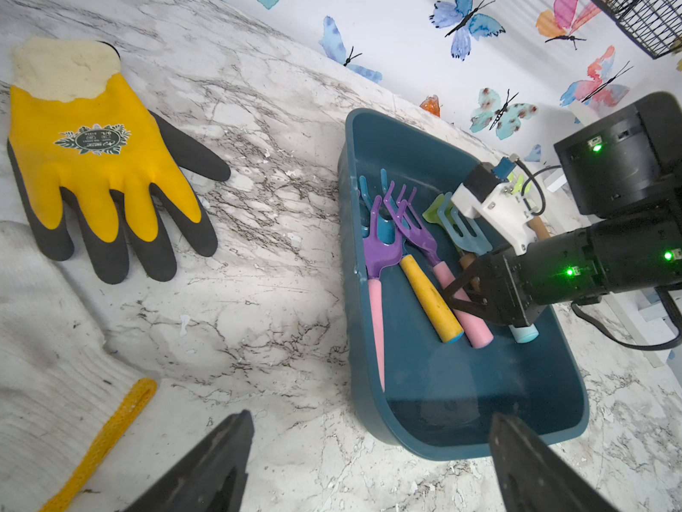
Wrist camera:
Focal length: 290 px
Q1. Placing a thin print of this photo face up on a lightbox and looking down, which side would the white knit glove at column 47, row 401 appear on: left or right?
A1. left

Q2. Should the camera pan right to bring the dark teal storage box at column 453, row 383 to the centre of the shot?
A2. yes

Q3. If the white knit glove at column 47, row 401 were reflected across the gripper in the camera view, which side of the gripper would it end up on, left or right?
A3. right

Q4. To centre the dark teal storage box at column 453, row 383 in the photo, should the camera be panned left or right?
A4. right

